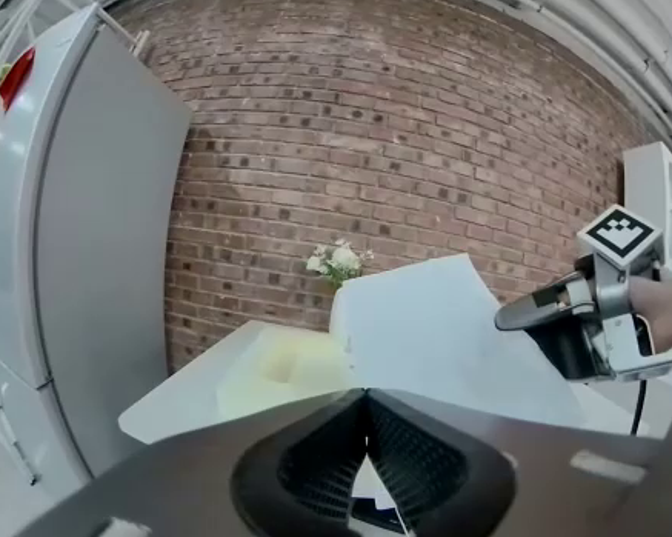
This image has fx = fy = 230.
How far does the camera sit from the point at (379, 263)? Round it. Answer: about 84 centimetres
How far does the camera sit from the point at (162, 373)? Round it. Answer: about 80 centimetres
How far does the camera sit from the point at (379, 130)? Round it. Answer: about 80 centimetres
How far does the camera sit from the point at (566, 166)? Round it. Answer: about 76 centimetres
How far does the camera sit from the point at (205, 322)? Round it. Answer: about 89 centimetres
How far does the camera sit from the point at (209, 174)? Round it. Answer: about 84 centimetres
